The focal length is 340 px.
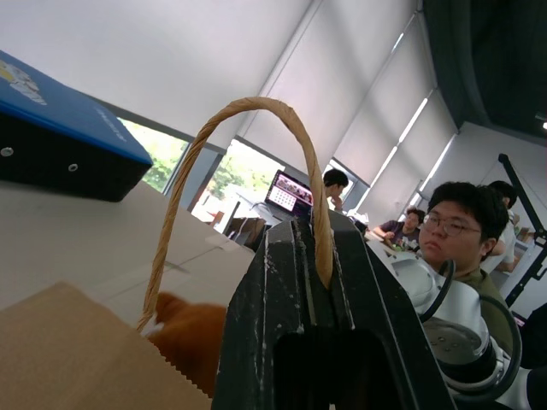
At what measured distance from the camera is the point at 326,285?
0.210ft

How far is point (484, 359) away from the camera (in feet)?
1.014

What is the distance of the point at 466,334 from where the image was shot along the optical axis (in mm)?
298

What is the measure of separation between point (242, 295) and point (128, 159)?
565mm

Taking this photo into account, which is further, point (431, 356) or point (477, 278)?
point (477, 278)

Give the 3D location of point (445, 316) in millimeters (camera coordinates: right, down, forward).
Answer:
(156, 101, 304)

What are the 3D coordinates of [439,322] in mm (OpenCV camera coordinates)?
(149, 105, 300)

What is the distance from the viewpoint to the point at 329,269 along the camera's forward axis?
0.213 feet

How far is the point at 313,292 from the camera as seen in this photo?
0.063m

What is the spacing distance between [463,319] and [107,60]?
105.4 centimetres

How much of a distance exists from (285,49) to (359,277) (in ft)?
5.362

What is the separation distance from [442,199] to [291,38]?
3.403 feet

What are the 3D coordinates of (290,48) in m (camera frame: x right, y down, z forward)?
(0.074, -0.727, 1.545)

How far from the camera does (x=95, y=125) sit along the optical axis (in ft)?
1.756

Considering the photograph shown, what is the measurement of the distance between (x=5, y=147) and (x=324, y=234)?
0.502 metres

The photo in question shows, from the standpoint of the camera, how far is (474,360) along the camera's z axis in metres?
0.308

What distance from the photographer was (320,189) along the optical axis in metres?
0.072

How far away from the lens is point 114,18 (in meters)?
0.916

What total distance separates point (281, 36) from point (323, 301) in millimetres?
1582

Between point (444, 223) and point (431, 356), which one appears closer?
point (431, 356)
